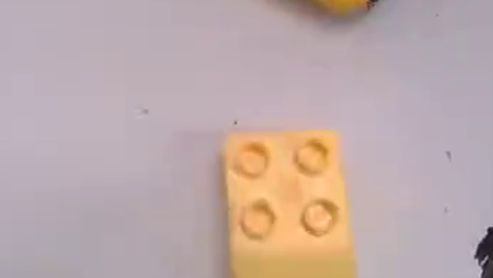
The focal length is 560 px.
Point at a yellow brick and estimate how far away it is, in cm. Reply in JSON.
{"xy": [289, 235], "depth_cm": 14.4}
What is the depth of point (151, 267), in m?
0.160
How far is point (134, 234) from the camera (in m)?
0.164
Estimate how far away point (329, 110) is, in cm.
17.8
